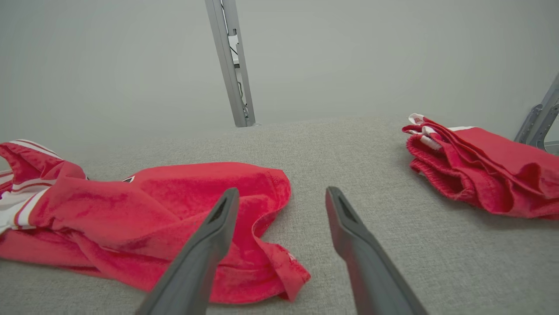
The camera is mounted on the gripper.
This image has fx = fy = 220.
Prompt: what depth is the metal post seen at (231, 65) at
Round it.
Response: Close to 60 cm.

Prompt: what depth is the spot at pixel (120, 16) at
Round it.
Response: Close to 52 cm.

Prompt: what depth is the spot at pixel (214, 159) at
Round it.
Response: Close to 30 cm.

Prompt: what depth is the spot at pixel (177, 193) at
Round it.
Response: Close to 20 cm.

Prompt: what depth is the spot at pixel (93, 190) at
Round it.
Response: Close to 18 cm.

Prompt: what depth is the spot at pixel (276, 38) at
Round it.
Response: Close to 57 cm.

